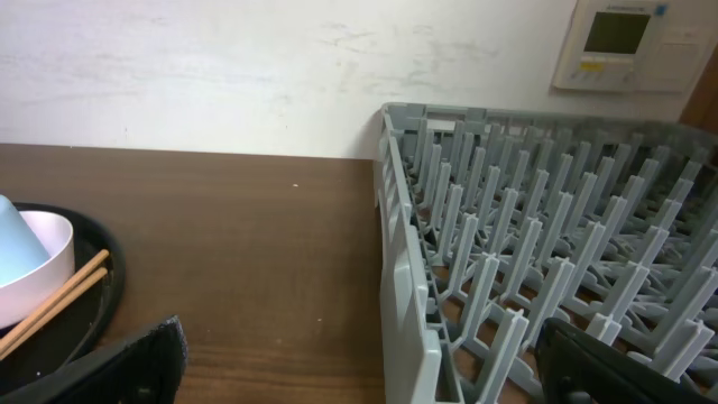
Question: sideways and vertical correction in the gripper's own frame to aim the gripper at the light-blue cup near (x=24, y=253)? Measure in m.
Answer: 0.270 m left, 0.089 m down

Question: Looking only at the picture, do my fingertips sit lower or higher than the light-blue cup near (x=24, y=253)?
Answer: lower

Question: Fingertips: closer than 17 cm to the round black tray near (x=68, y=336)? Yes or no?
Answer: no

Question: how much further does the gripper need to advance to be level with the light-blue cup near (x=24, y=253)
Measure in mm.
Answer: 174 mm

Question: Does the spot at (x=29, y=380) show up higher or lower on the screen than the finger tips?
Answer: lower

